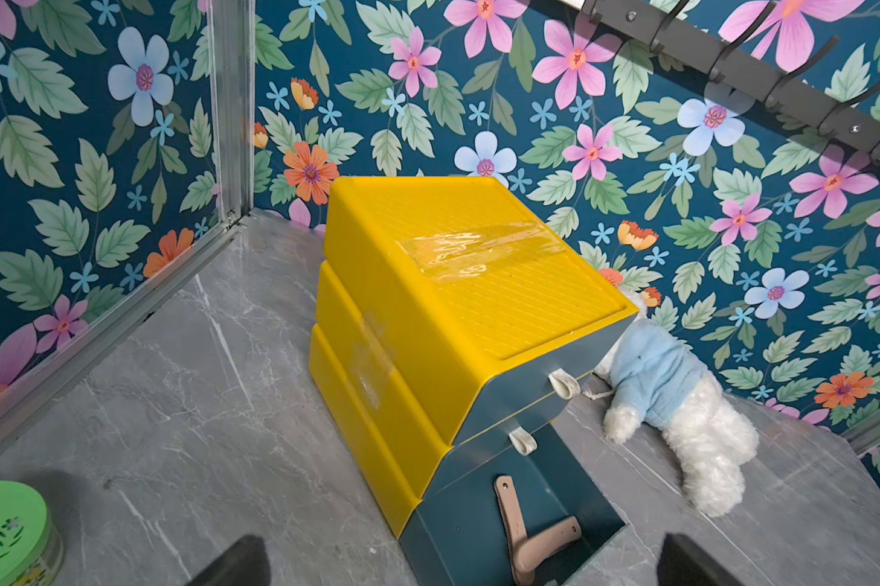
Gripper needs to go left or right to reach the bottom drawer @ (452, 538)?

left

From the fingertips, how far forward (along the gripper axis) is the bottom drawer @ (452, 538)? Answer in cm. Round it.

20

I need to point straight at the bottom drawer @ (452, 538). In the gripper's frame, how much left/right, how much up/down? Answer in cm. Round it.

2 to the left; 26 down

